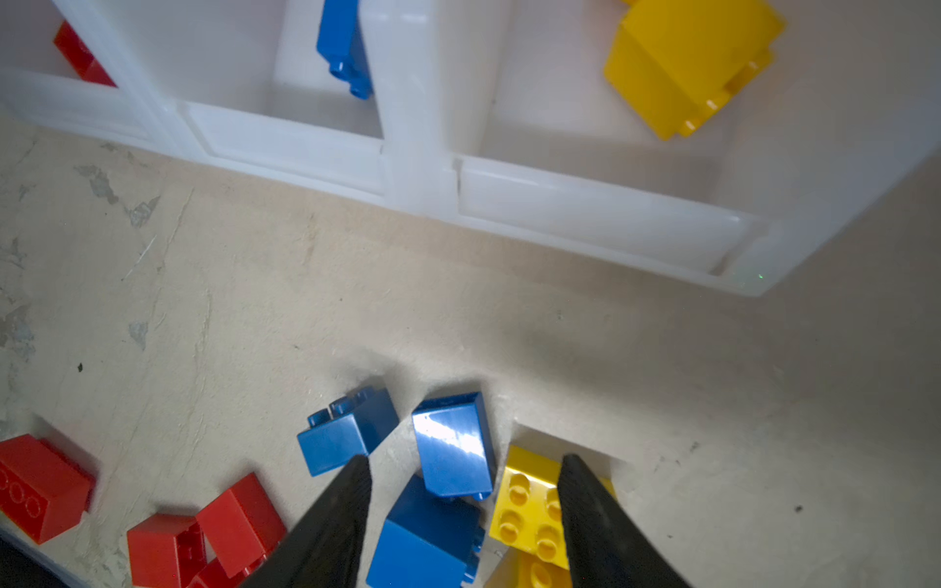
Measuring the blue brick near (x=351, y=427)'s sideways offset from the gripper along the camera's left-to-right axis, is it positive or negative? negative
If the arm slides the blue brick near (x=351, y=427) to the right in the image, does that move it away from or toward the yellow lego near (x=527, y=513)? toward
